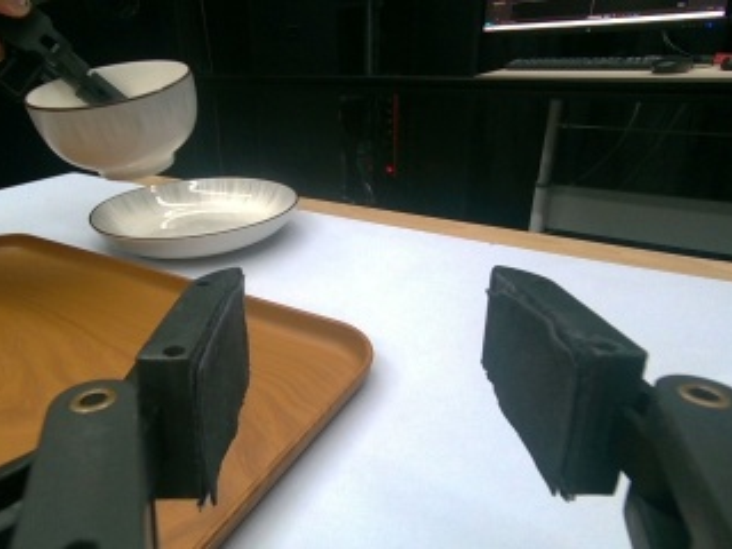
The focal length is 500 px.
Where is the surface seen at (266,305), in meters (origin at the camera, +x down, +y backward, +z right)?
(0.019, -0.299, -0.061)

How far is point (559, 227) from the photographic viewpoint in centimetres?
173.2

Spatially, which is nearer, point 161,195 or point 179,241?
point 179,241

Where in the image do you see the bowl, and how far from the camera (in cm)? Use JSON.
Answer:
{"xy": [120, 113], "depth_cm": 32.0}

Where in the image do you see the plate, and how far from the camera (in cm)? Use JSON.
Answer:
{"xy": [193, 213], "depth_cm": 48.7}

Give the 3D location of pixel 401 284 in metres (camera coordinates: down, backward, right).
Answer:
(0.007, -0.357, 0.024)

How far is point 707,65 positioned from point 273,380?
144.9 cm

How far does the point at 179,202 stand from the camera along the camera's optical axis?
497 mm

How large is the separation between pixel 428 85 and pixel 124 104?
1.039 m

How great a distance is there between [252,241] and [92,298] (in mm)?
124

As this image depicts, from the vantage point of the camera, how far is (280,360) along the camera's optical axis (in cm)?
26.6

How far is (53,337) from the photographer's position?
0.281m

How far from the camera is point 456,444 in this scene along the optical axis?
218 mm

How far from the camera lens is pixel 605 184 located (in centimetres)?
166.9

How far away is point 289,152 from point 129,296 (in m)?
1.454

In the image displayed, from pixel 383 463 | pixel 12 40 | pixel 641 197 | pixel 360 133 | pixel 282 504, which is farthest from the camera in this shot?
pixel 360 133

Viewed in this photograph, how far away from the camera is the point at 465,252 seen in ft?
1.361

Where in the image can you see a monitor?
[607,10]

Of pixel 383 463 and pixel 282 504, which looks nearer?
pixel 282 504

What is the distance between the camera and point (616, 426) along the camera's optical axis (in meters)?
0.074
